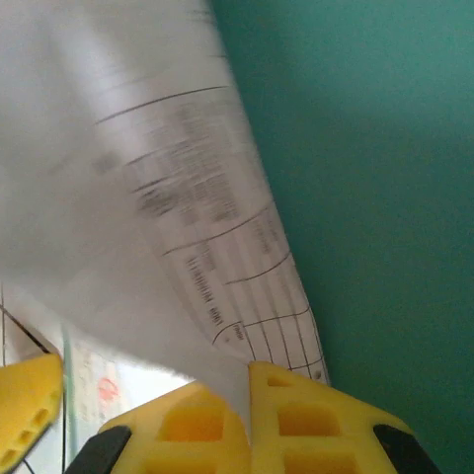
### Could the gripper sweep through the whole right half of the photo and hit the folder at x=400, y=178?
Yes

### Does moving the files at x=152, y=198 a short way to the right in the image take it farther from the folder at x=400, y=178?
No

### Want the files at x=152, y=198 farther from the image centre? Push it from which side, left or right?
Right

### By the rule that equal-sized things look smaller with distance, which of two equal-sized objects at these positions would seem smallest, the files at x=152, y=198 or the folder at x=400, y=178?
The files

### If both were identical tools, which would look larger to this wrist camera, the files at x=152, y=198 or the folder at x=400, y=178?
The folder

